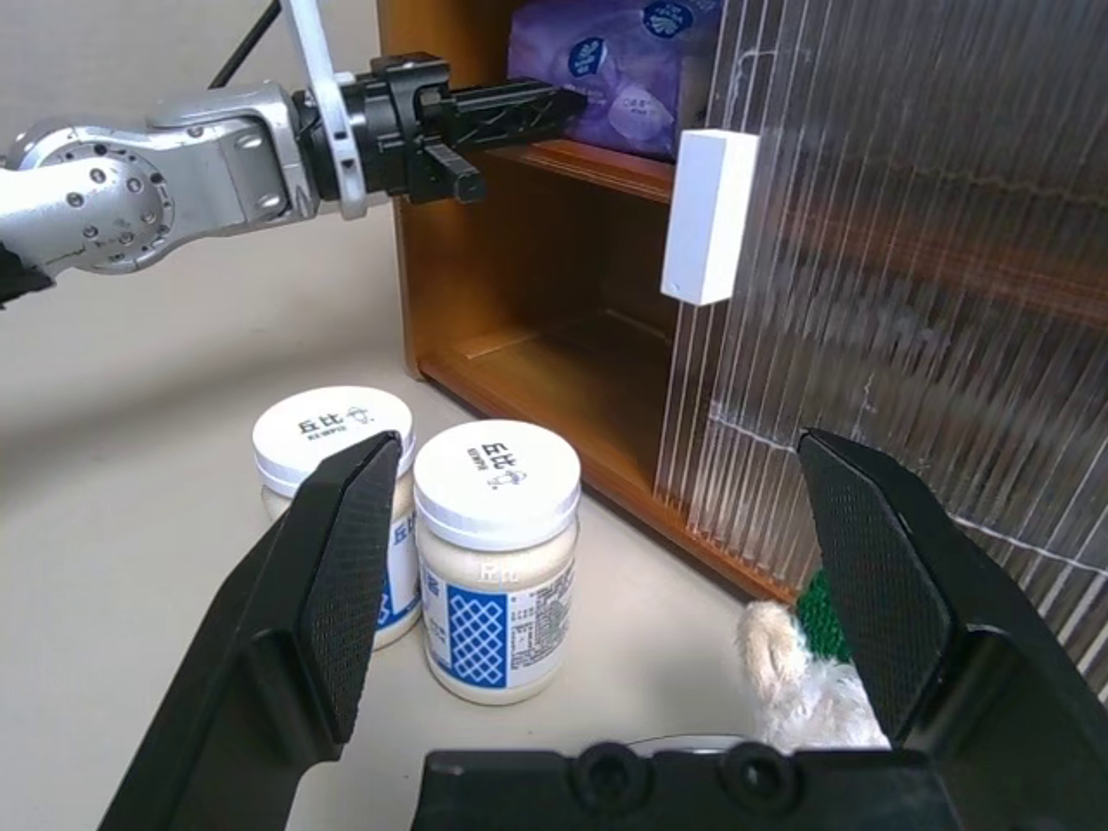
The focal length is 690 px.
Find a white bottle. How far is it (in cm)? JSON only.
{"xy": [497, 483], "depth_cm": 21.4}
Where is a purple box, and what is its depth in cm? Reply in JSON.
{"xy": [641, 56], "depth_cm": 28.9}
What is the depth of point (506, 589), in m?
0.214
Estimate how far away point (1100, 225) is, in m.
0.162
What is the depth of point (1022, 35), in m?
0.161
